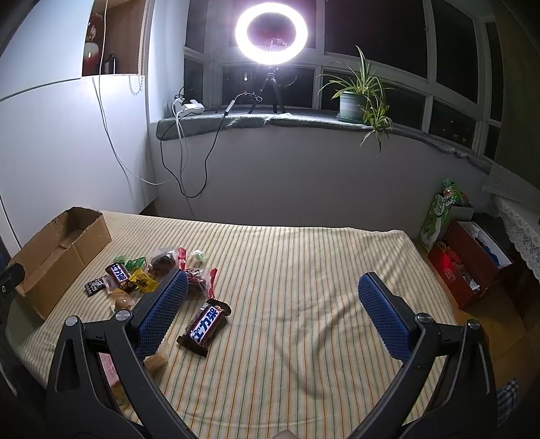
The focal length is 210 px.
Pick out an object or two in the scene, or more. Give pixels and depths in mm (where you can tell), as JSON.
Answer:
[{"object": "bright ring light", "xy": [271, 33]}, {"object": "red box", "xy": [470, 260]}, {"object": "chocolate bar", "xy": [206, 326], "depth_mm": 212}, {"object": "green carton", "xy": [439, 216], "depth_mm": 628}, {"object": "potted plant", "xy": [358, 97], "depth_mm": 566}]

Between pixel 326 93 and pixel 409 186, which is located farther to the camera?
pixel 326 93

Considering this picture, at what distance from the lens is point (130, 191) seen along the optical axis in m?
0.620

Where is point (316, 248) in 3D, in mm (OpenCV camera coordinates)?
(82, 51, 360)

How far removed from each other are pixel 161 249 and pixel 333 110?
4.345ft

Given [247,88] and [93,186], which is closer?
[93,186]

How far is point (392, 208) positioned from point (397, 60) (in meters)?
1.161

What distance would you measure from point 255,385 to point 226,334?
75mm

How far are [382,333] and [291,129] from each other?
2.109ft

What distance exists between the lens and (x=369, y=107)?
20.01 inches

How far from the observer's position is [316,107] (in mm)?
1212

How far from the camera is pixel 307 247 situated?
364mm

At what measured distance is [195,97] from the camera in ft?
3.589

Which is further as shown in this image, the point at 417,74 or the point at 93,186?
the point at 417,74

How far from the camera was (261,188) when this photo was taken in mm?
731

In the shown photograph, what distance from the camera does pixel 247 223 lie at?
81.0cm

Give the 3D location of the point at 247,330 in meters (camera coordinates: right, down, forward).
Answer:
(-0.028, 0.136, 0.228)

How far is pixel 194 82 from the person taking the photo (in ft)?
3.355
